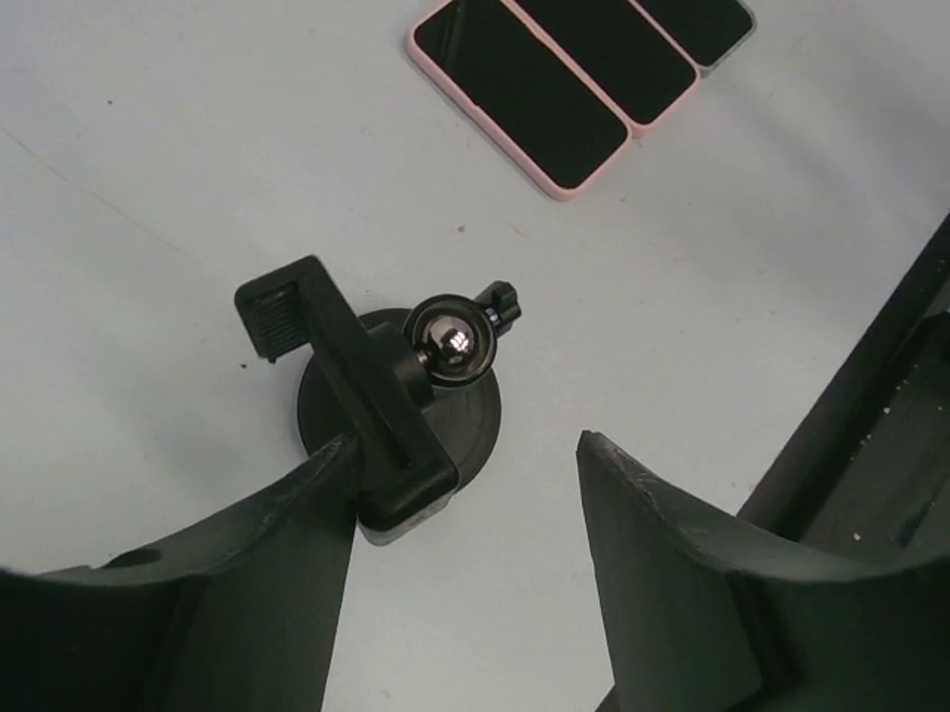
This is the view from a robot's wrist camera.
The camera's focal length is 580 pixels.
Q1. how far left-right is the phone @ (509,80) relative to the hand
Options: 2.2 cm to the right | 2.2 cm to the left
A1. 2.2 cm to the right

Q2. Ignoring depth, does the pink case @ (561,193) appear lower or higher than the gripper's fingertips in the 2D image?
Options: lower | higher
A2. higher

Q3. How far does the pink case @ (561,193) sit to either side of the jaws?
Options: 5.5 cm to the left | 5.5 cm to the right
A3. 5.5 cm to the right

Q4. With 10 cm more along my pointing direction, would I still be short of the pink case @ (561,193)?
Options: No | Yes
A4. Yes

